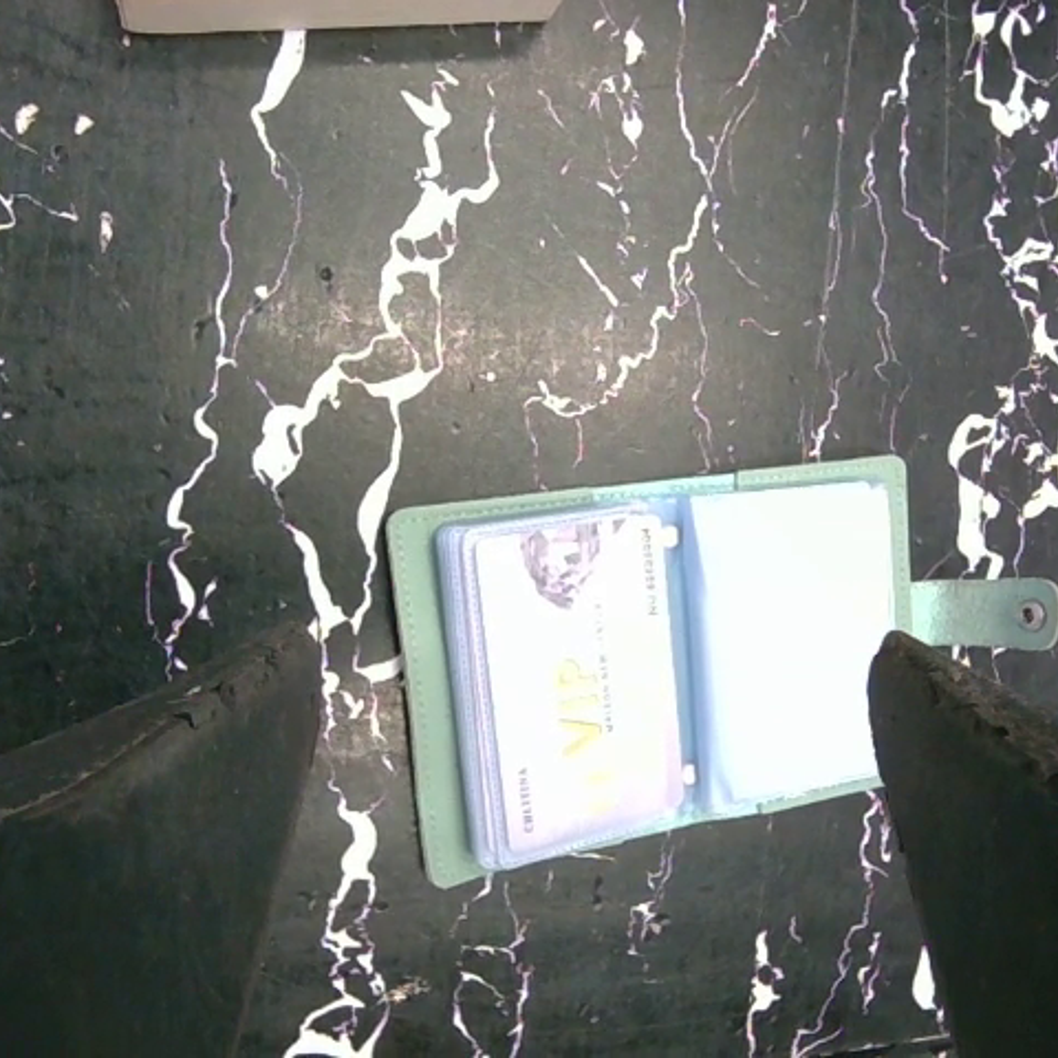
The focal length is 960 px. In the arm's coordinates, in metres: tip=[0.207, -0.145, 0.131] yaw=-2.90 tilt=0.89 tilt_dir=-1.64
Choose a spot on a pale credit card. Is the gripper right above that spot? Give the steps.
Pale credit card: pixel (574, 574)
Spot straight below the gripper: (453, 591)
Error right in the picture ~ 0.032 m
Error up in the picture ~ 0.004 m
Picture right, in the arm's axes = (cos(yaw), sin(yaw)) = (cos(-2.90), sin(-2.90)) = (-0.971, -0.239)
Picture up, in the arm's axes = (-sin(yaw), cos(yaw)) = (0.239, -0.971)
Move = error right * picture right + error up * picture up = 0.032 * (-0.971, -0.239) + 0.004 * (0.239, -0.971) = (-0.030, -0.012) m
Target = tip + move = (0.207, -0.145) + (-0.030, -0.012) = (0.177, -0.157) m
Distance to move = sqrt((-0.030)**2 + (-0.012)**2) = 0.032 m
Lined up (within 0.02 m)? 0.032 >= 0.02, so no
